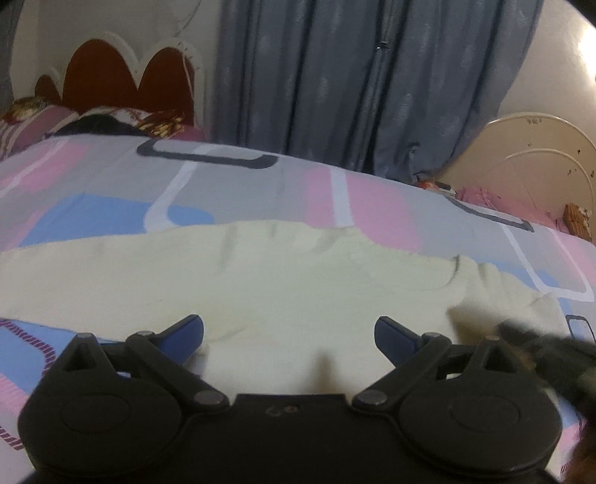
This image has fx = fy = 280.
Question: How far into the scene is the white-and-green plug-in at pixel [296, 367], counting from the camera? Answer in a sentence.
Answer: This photo doesn't show any white-and-green plug-in.

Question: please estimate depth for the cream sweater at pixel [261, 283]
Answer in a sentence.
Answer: From where the picture was taken, the cream sweater at pixel [261, 283] is about 25.3 cm away.

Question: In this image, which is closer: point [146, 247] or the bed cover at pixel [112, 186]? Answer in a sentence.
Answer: Weighing point [146, 247] against the bed cover at pixel [112, 186] for camera distance, the nearer is point [146, 247].

